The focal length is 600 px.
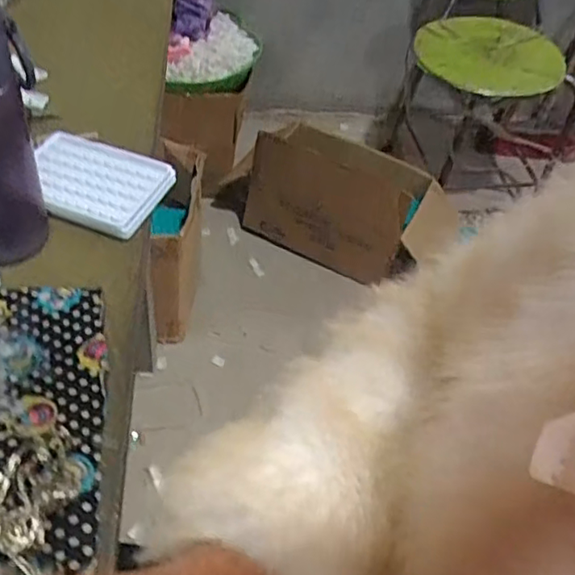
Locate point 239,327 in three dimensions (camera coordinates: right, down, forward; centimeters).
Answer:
(-10.9, 9.1, 135.3)

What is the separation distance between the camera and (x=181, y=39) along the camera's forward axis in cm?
154.2

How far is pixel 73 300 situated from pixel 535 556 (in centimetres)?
36.1

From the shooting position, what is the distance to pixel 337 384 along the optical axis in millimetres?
312

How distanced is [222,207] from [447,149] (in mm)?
745

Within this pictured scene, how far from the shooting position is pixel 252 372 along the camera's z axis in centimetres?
130.6

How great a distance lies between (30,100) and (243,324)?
0.804 m

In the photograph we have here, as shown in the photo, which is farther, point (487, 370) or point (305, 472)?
point (305, 472)

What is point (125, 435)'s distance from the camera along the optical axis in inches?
15.54

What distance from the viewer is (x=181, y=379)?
4.041 ft

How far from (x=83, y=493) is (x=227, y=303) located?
1.012 meters

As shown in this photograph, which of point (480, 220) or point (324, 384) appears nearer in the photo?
point (324, 384)

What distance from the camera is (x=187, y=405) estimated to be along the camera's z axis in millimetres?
1190

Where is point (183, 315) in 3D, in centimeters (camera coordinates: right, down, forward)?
(-22.6, 6.1, 128.5)

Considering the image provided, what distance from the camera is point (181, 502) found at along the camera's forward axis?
270mm

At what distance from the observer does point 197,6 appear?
5.157ft

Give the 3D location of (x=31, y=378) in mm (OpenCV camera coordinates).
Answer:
(-179, 64, 406)

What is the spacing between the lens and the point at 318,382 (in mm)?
317

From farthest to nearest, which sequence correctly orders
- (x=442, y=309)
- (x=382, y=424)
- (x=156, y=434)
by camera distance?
1. (x=156, y=434)
2. (x=442, y=309)
3. (x=382, y=424)

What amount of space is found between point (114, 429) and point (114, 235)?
188 millimetres

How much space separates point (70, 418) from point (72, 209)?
202mm

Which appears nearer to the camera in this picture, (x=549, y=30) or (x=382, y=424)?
(x=382, y=424)

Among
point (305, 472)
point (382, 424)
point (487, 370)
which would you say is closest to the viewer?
point (487, 370)
